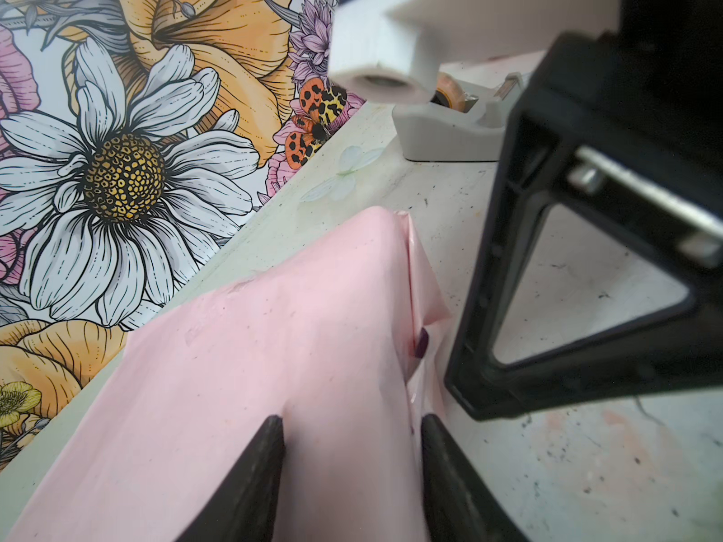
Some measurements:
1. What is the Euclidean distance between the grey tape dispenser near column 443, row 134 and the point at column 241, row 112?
~306 millimetres
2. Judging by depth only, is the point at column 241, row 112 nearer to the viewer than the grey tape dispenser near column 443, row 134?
no
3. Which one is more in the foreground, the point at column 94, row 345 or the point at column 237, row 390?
the point at column 237, row 390
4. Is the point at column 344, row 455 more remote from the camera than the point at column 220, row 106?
no
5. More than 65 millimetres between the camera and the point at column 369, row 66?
yes
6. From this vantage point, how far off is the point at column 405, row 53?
~85 millimetres
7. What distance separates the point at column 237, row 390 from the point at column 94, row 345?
~411 millimetres
